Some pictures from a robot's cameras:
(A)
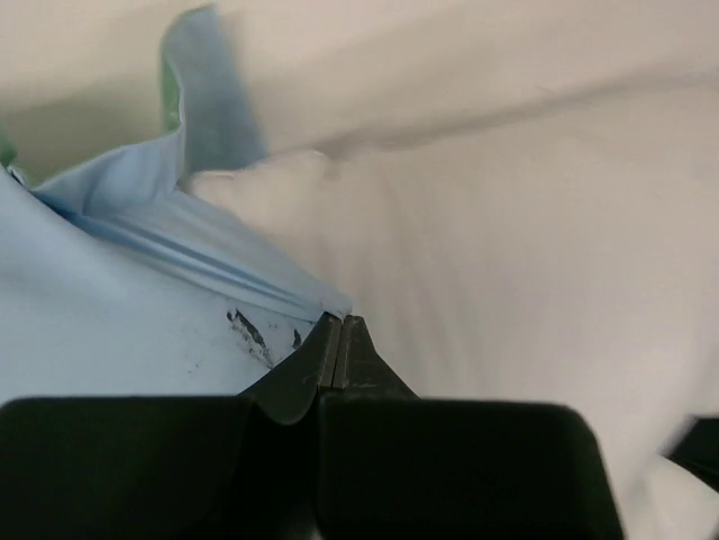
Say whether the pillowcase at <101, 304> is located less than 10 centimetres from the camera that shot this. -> no
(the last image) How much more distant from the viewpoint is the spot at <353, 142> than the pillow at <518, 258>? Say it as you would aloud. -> eleven centimetres
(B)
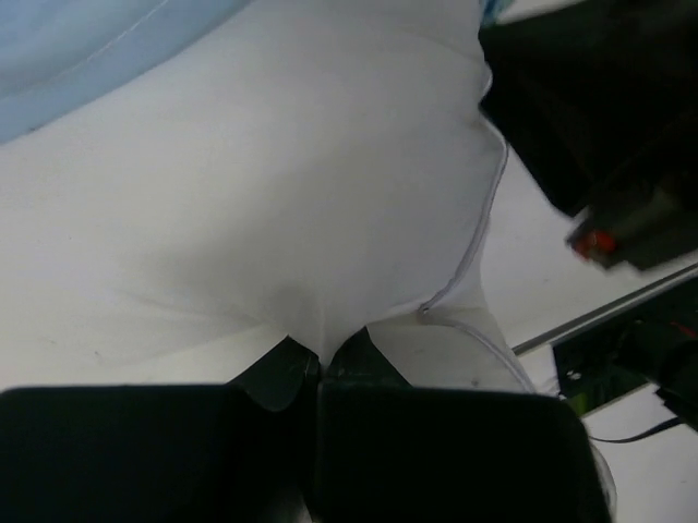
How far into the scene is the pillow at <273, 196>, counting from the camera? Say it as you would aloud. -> thirty-three centimetres
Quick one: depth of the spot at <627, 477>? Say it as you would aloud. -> fifty-seven centimetres
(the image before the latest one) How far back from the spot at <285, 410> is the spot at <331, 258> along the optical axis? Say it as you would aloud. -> sixteen centimetres
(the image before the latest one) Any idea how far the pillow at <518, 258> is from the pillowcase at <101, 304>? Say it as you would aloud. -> twenty-one centimetres
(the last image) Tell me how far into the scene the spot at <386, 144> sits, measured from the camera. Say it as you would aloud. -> thirty-two centimetres
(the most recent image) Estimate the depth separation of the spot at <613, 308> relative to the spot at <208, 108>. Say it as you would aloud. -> sixteen centimetres
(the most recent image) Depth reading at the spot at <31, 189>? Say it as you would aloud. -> thirty centimetres
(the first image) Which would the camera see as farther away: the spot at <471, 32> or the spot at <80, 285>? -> the spot at <471, 32>
